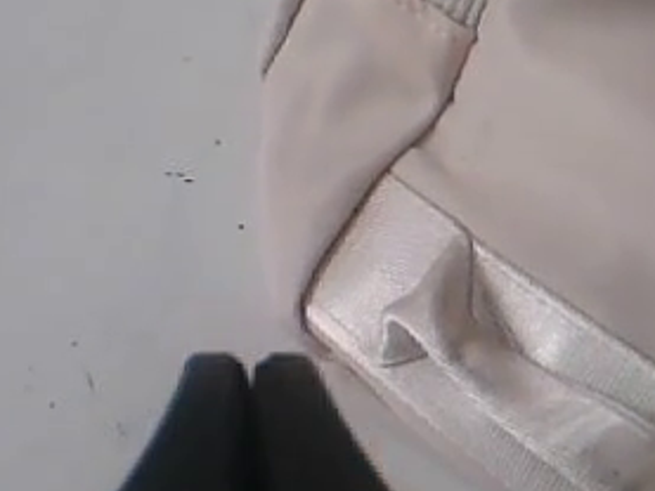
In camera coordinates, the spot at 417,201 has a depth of 27.4 cm.
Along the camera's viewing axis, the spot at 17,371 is 29.3 cm out.
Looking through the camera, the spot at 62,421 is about 28.2 cm away.
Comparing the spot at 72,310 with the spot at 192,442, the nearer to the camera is the spot at 192,442.
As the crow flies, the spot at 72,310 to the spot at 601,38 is 15.1 cm.
